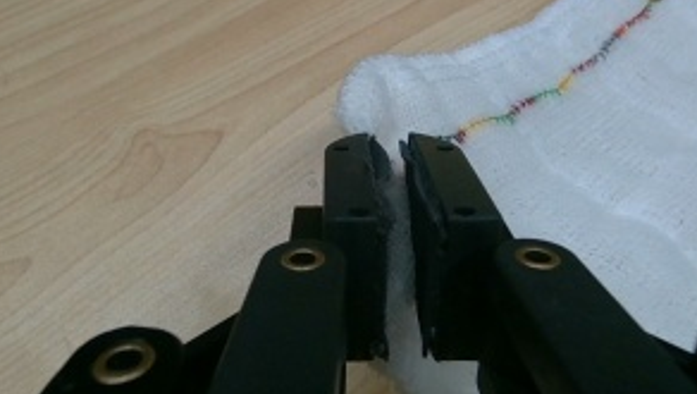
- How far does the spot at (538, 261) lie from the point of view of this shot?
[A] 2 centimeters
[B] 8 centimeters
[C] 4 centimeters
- B
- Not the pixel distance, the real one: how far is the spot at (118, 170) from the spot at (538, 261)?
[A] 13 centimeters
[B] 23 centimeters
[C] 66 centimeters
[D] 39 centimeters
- A
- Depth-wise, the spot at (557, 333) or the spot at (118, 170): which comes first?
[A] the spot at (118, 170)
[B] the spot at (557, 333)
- B
